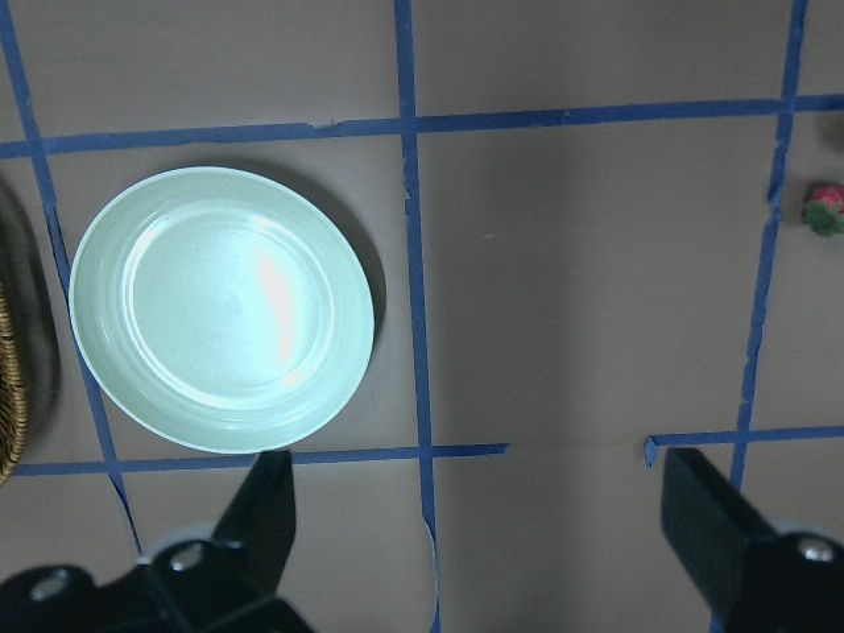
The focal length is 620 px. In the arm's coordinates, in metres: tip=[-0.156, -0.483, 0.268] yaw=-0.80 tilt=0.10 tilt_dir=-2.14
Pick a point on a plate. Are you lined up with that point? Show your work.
Plate: at (224, 322)
Where the gripper would land: (448, 252)
Gap right in the picture ≈ -0.153 m
Gap up in the picture ≈ -0.044 m
Picture right, in the arm's axes = (cos(yaw), sin(yaw)) = (cos(-0.80), sin(-0.80)) = (0.697, -0.717)
Picture up, in the arm's axes = (-sin(yaw), cos(yaw)) = (0.717, 0.697)
Move = gap right × picture right + gap up × picture up = -0.153 × (0.697, -0.717) + (-0.044) × (0.717, 0.697) = (-0.138, 0.079) m
Target = tip + move = (-0.156, -0.483) + (-0.138, 0.079) = (-0.294, -0.404) m
Length of the move = √((-0.138)² + 0.079²) = 0.159 m
Lined up (within 0.02 m)? 0.159 ≥ 0.02, so no
